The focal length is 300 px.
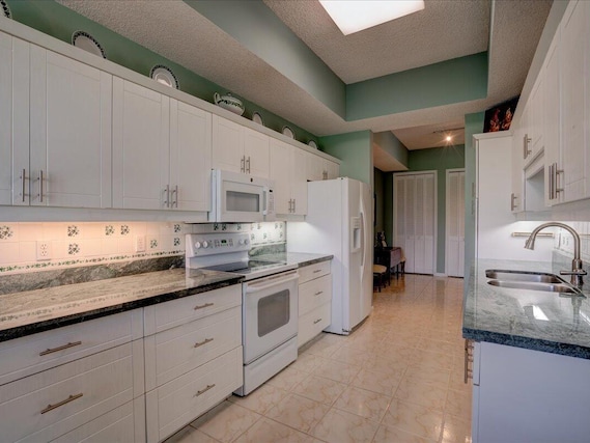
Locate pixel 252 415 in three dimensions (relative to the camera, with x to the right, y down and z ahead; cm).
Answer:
(-28, 126, 194)

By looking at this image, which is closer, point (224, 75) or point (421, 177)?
point (224, 75)

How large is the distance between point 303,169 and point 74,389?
2.74m

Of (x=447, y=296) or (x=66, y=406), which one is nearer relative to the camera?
(x=66, y=406)

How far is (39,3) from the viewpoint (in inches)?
60.9

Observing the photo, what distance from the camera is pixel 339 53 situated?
3.00 meters

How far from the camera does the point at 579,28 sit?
1111mm

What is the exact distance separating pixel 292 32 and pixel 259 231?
74.8 inches

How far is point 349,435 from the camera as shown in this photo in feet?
5.89

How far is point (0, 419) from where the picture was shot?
104cm

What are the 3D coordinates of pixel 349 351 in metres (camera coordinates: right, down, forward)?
(0.53, 1.25, 2.94)

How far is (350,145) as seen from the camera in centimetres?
418

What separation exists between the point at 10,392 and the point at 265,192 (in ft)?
6.61

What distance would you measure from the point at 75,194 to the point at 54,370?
2.65 feet

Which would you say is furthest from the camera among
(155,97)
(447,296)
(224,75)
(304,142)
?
(447,296)

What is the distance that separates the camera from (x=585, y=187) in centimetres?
105

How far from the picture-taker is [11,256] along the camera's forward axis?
4.84ft

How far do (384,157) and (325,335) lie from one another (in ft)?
11.7

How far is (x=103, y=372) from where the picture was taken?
4.33ft

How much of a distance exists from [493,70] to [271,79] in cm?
186

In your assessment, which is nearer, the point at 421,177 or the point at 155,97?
the point at 155,97

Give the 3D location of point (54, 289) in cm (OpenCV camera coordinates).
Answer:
(-129, 37, 156)

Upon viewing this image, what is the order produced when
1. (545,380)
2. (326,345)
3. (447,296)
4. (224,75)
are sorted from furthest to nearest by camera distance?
1. (447,296)
2. (326,345)
3. (224,75)
4. (545,380)
